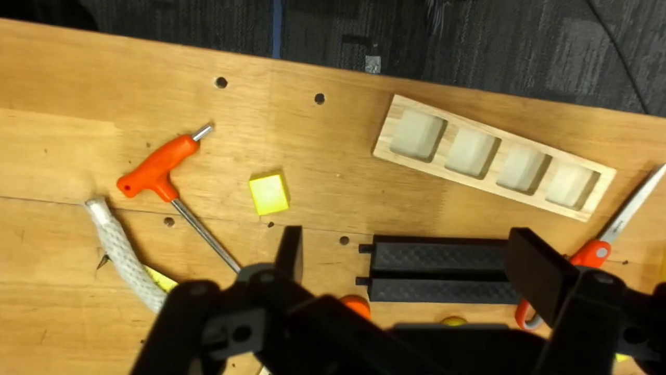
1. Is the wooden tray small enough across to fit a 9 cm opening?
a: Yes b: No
a
